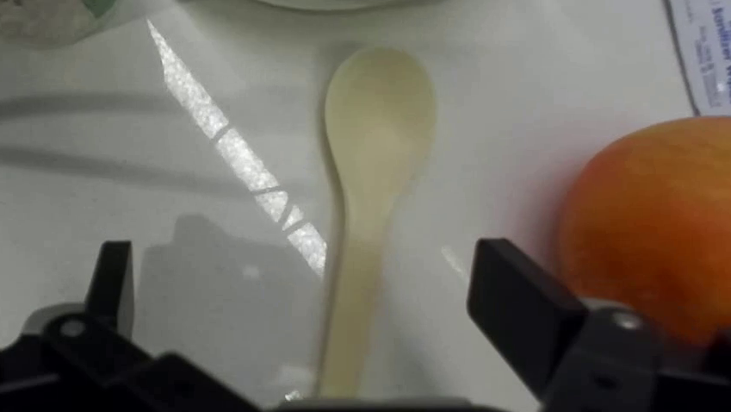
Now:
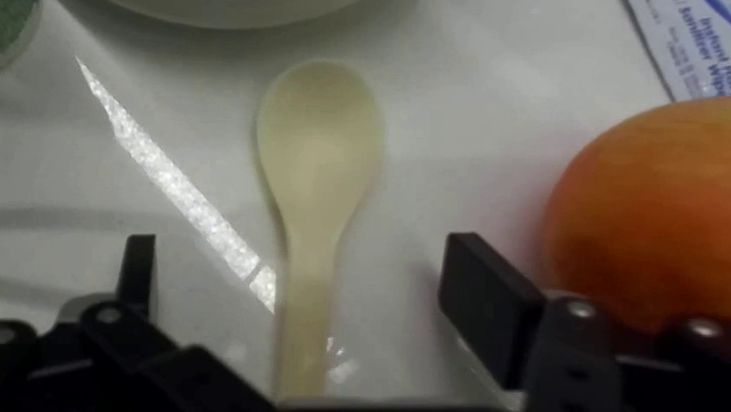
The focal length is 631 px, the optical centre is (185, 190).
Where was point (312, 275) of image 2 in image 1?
[365, 241]
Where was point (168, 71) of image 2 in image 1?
[245, 42]
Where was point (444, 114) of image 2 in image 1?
[489, 98]
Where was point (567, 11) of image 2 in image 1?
[612, 4]
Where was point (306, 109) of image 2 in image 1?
[367, 87]
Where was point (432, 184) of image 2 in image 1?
[471, 162]
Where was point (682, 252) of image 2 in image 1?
[679, 256]
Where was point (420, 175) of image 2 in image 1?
[461, 153]
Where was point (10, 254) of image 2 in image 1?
[104, 205]
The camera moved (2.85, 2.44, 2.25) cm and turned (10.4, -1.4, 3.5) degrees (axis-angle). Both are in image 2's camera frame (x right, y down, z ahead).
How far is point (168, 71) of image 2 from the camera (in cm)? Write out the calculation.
In image 1: (245, 42)
Lens distortion: small
Corrected for the turn = (245, 42) rotated by (-10.4, 1.4, -3.5) degrees = (253, 155)
Shift in x = 253 - 168 = 85 px
Pixels from centre = 253 - 185 = 68 px
Depth = (focal length * move right - pixels from centre * move ahead) / shift = (631 * 2.85 - 68 * 2.25) / 85 = (1798.35 - 153) / 85 = 1645.35 / 85 = 19.4 cm
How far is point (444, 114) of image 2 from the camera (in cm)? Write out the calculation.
In image 1: (489, 98)
Lens distortion: small
Corrected for the turn = (489, 98) rotated by (-10.4, 1.4, -3.5) degrees = (502, 194)
Shift in y = 194 - 114 = 80 px
Pixels from centre = 194 - 190 = 4 px
Depth = (focal length * move down - pixels from centre * move ahead) / shift = (631 * 2.44 - 4 * 2.25) / 80 = (1539.64 - 9) / 80 = 1530.64 / 80 = 19.1 cm
